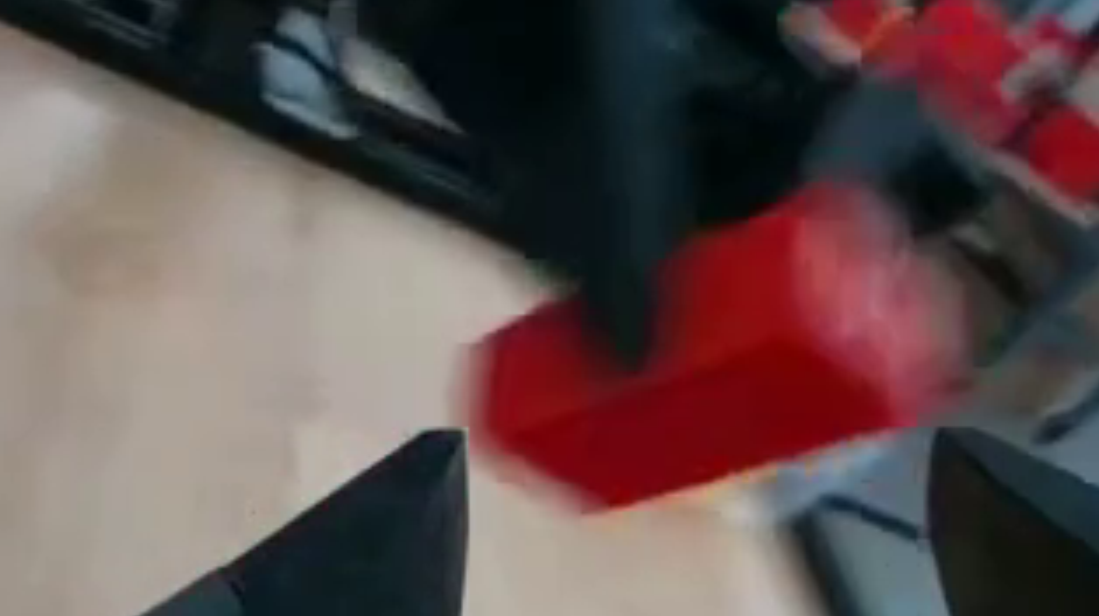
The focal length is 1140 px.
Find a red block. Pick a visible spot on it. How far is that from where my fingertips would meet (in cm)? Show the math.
Where the fingertips would meet: at (691, 474), depth ≈ 10.9 cm
Red block: at (810, 330), depth ≈ 13.9 cm
Ahead = object depth − fingertip depth = 13.9 − 10.9 = 3.0 cm
Right of the fingertips ≈ 1.8 cm
Down from the fingertips ≈ -1.2 cm
Distance = √(ahead² + right² + down²) = √(3.0² + 1.8² + (-1.2)²) = 3.7 cm
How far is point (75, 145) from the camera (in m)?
0.510
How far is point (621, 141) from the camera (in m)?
0.161
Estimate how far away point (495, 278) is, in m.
0.654
